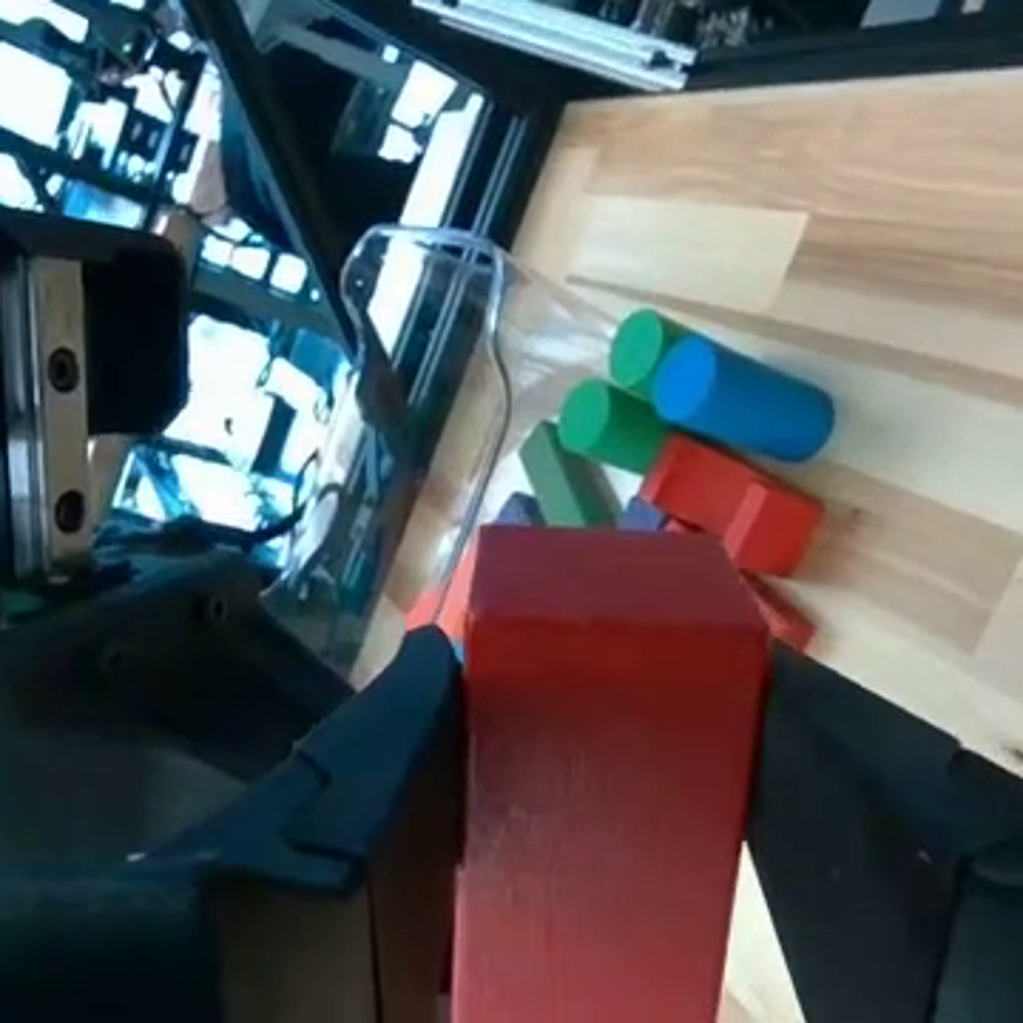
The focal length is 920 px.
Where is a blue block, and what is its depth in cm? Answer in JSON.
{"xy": [728, 399], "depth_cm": 30.9}
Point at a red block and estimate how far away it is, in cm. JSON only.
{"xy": [615, 626], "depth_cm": 9.0}
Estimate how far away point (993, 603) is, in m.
0.27
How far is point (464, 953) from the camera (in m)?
0.10
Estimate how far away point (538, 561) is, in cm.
10.5
